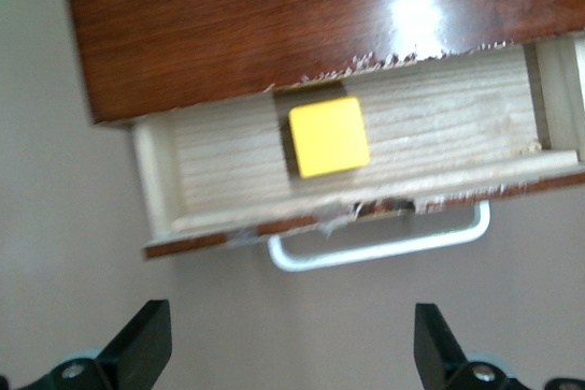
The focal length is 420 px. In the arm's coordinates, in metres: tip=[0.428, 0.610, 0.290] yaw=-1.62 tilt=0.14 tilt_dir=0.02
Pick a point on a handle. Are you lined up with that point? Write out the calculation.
Handle: pixel (289, 262)
Where the gripper would land: (315, 220)
Error right in the image ≈ -0.016 m
Error up in the image ≈ -0.013 m
Image right, in the arm's axes = (cos(yaw), sin(yaw)) = (cos(-1.62), sin(-1.62)) = (-0.049, -0.999)
Image up, in the arm's axes = (-sin(yaw), cos(yaw)) = (0.999, -0.049)
Move = error right × image right + error up × image up = -0.016 × (-0.049, -0.999) + (-0.013) × (0.999, -0.049) = (-0.012, 0.017) m
New position = tip + move = (0.428, 0.610) + (-0.012, 0.017) = (0.416, 0.627) m
Distance to move = √((-0.012)² + 0.017²) = 0.021 m
Lined up (within 0.02 m)? 0.021 ≥ 0.02, so no
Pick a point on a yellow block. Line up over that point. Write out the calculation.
Yellow block: pixel (327, 128)
Where the gripper would land: (315, 220)
Error right in the image ≈ 0.014 m
Error up in the image ≈ 0.086 m
Image right, in the arm's axes = (cos(yaw), sin(yaw)) = (cos(-1.62), sin(-1.62)) = (-0.049, -0.999)
Image up, in the arm's axes = (-sin(yaw), cos(yaw)) = (0.999, -0.049)
Move = error right × image right + error up × image up = 0.014 × (-0.049, -0.999) + 0.086 × (0.999, -0.049) = (0.085, -0.018) m
New position = tip + move = (0.428, 0.610) + (0.085, -0.018) = (0.513, 0.592) m
Distance to move = √(0.085² + (-0.018)²) = 0.087 m
Lined up already (within 0.02 m)? 0.087 ≥ 0.02, so no
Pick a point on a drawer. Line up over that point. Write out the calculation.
Drawer: pixel (499, 121)
Where the gripper would land: (315, 220)
Error right in the image ≈ 0.155 m
Error up in the image ≈ 0.093 m
Image right, in the arm's axes = (cos(yaw), sin(yaw)) = (cos(-1.62), sin(-1.62)) = (-0.049, -0.999)
Image up, in the arm's axes = (-sin(yaw), cos(yaw)) = (0.999, -0.049)
Move = error right × image right + error up × image up = 0.155 × (-0.049, -0.999) + 0.093 × (0.999, -0.049) = (0.085, -0.159) m
New position = tip + move = (0.428, 0.610) + (0.085, -0.159) = (0.513, 0.451) m
Distance to move = √(0.085² + (-0.159)²) = 0.180 m
Lined up already (within 0.02 m)? 0.180 ≥ 0.02, so no
